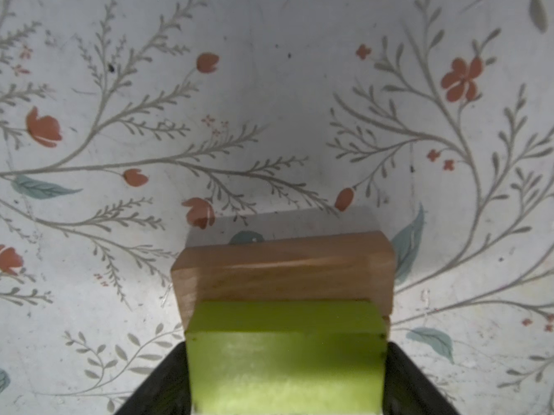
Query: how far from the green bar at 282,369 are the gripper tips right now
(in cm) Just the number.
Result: 0.9
